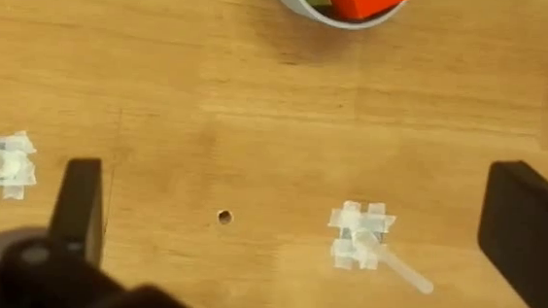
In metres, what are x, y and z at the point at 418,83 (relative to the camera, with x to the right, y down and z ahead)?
(0.097, -0.050, 0.512)

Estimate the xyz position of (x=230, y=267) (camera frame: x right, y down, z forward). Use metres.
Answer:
(-0.031, 0.077, 0.493)

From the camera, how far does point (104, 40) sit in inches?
17.06

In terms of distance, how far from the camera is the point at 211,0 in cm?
45.1

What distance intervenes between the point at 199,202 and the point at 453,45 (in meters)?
0.207

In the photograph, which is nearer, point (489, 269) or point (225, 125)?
point (225, 125)

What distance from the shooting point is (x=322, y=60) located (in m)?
0.485

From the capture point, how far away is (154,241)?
47.1 cm

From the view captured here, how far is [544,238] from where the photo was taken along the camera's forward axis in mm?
146

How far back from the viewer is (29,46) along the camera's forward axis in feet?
1.373

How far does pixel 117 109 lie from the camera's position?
0.445 m

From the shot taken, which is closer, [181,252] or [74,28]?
[74,28]

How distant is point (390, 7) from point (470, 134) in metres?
0.150

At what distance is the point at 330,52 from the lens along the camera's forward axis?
0.486 m

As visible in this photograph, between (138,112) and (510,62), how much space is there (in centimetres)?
26.7

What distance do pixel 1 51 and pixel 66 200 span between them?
31.8 cm

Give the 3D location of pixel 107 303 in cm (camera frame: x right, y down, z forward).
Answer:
(-2.3, 2.0, 9.6)

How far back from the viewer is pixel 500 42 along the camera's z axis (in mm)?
527

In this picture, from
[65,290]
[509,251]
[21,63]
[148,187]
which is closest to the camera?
[65,290]

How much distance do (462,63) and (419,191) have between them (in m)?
0.094

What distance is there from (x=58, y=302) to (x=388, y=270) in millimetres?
450

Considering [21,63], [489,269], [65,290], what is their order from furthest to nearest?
[489,269] → [21,63] → [65,290]

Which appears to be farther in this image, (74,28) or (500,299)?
(500,299)
